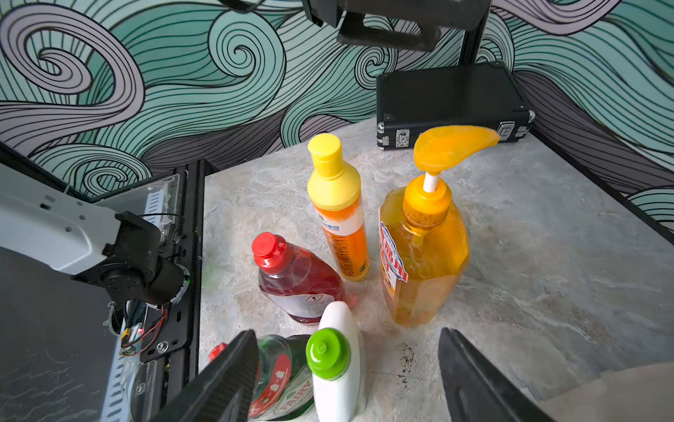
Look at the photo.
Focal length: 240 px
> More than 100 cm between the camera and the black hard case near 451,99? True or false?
false
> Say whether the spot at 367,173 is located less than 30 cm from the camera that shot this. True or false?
false
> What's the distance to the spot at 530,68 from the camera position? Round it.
51 cm
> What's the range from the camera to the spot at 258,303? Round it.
38 cm
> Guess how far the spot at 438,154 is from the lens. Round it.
14 cm
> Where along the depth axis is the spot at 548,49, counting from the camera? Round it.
47 cm
